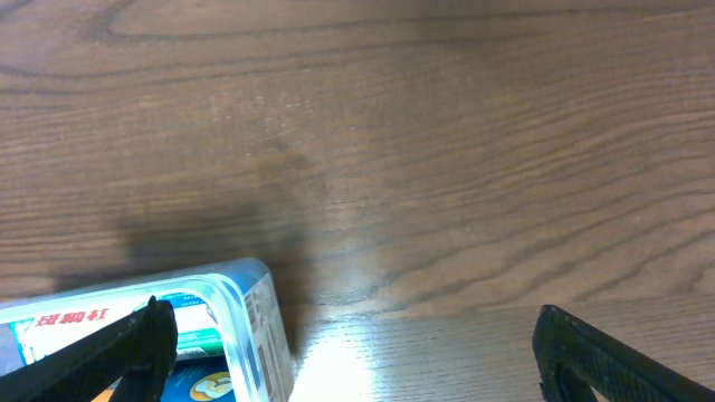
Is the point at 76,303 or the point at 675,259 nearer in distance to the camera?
the point at 76,303

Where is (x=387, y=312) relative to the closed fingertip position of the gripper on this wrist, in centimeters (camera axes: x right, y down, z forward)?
(2.4, 4.8, 17.2)

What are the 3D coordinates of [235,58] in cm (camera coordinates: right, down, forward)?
(-8.7, -10.4, 26.5)

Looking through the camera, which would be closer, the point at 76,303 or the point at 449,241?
the point at 76,303

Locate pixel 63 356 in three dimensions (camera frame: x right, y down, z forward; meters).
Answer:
(-0.052, 0.028, 0.064)

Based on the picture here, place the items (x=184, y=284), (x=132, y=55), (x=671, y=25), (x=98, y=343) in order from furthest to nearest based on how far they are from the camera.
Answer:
(x=132, y=55) → (x=671, y=25) → (x=184, y=284) → (x=98, y=343)

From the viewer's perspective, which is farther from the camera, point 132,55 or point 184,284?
point 132,55

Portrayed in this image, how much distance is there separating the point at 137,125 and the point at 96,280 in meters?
0.129

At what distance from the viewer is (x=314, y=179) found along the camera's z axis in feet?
0.871

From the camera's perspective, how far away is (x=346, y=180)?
26.3 centimetres

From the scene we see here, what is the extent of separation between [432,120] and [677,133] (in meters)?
0.162

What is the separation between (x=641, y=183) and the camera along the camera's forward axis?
0.802ft

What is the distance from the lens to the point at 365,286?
26.7 cm

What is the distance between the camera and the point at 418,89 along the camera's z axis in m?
0.255

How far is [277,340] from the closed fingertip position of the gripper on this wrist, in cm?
17.3

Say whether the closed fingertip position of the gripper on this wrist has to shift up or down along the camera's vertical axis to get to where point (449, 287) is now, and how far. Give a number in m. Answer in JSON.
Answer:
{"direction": "down", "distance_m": 0.029}

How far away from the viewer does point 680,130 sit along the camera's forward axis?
0.788 ft

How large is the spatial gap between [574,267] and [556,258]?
14mm

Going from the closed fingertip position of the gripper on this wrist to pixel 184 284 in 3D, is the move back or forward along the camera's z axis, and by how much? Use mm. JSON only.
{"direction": "forward", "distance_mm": 93}

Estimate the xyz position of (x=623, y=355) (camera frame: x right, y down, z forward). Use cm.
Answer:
(5.1, 2.9, 6.7)

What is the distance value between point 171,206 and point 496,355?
10.50 inches

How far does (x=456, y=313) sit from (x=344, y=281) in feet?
0.276

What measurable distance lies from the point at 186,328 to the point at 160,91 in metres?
0.175

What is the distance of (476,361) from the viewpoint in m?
0.263

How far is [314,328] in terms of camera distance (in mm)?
273

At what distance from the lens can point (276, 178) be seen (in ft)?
0.879

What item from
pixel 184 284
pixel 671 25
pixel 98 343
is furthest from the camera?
pixel 671 25
